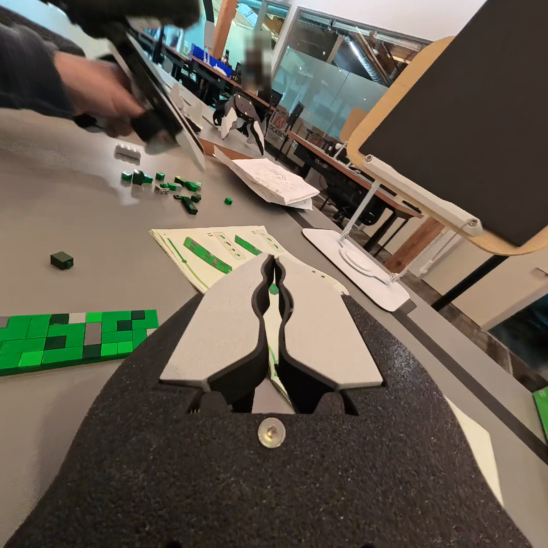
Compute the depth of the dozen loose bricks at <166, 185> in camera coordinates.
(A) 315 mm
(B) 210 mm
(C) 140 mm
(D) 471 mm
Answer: (A) 315 mm
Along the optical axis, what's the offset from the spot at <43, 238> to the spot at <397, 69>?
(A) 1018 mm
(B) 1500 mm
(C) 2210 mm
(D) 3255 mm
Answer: (D) 3255 mm
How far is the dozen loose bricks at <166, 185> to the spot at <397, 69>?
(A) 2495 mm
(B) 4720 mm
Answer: (B) 4720 mm
